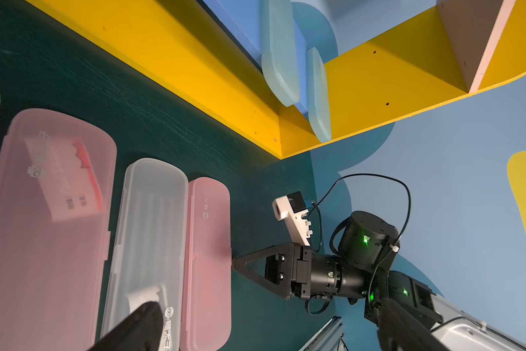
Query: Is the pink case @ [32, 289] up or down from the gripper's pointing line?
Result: Down.
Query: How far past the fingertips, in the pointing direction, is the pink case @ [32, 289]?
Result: 4.9cm.
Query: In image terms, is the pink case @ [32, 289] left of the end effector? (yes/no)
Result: Yes.
